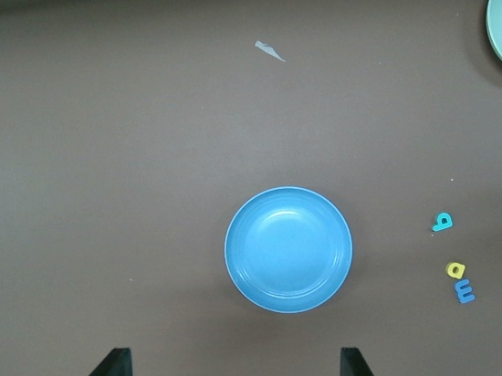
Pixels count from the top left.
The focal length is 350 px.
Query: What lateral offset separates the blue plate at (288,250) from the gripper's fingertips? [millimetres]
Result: 57mm to the right, approximately.
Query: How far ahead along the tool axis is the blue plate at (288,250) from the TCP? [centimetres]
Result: 40.1cm from the fingertips.
